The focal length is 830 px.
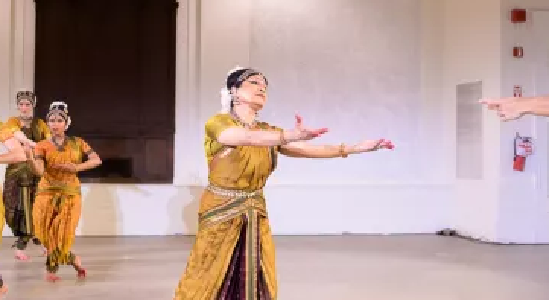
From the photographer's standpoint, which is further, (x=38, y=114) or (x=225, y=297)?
(x=38, y=114)

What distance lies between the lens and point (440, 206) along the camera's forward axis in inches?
407

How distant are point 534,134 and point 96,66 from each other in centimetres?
498

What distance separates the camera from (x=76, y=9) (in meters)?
9.49

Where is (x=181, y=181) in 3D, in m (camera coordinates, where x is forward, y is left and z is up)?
(9.67, 1.09, -0.38)

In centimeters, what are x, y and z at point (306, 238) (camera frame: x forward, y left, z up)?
(970, -37, -103)

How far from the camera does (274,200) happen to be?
32.6ft

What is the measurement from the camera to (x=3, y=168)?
344 inches

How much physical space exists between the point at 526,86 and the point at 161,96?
4.09m

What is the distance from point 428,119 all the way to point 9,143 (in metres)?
6.49

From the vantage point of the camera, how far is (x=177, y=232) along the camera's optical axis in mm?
9679

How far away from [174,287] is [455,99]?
533 cm

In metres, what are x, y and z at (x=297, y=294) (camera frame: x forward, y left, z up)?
(5.94, -0.16, -1.04)

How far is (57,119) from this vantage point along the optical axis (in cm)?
645

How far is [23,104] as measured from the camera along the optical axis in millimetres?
7594

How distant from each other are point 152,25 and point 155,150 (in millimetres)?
1450

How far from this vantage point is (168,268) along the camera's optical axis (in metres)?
7.01

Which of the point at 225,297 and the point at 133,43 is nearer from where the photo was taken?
the point at 225,297

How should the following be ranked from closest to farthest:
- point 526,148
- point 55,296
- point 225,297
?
point 225,297 → point 55,296 → point 526,148

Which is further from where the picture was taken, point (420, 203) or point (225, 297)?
point (420, 203)

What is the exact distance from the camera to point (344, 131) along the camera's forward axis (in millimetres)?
10253

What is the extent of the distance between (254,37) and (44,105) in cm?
258

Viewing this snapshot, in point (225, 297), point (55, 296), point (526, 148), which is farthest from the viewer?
point (526, 148)
